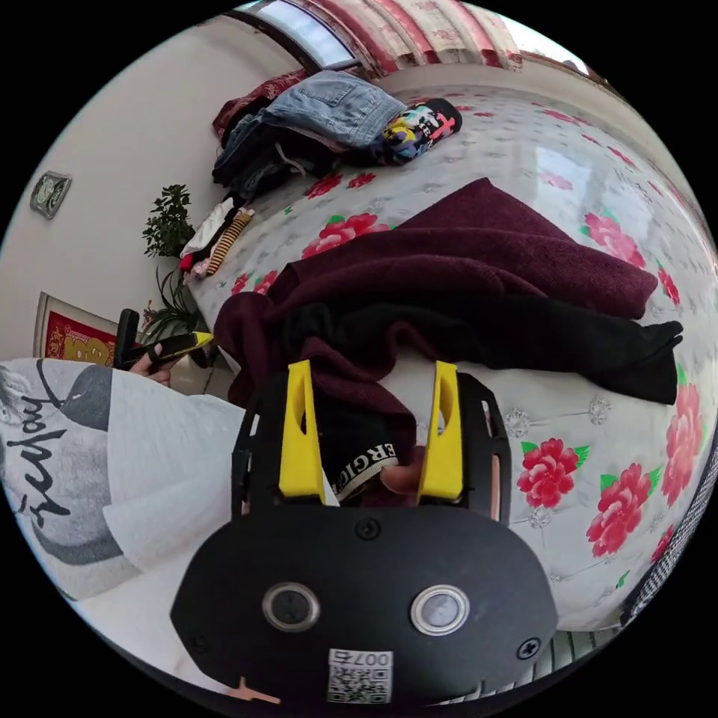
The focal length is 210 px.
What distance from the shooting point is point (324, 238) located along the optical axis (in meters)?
0.495

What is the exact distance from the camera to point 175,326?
138.1cm

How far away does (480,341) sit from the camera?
0.264m

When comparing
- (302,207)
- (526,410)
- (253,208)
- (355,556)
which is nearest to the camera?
(355,556)

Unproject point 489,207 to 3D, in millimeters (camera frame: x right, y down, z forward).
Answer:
(271, -334, 317)

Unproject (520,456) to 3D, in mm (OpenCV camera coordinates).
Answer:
(212, 119, 216)

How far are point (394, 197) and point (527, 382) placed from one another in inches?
20.60

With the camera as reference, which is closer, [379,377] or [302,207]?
[379,377]

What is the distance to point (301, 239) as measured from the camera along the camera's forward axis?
1.794 ft

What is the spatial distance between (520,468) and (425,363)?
200mm

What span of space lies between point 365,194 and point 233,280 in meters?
0.555

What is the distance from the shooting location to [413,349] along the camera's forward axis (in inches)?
12.05

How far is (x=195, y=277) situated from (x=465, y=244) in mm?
1185

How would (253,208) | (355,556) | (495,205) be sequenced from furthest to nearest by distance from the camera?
(253,208), (495,205), (355,556)

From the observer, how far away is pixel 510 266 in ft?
0.845

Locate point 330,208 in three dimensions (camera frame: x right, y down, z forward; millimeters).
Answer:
(-91, -486, 537)

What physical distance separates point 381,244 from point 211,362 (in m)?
1.918

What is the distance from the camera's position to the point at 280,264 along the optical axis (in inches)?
21.66

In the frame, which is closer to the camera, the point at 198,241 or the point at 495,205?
the point at 495,205

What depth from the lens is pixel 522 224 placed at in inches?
10.97

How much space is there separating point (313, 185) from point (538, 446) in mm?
1051

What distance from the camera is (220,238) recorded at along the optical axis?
762mm

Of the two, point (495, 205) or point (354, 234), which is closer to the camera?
point (495, 205)
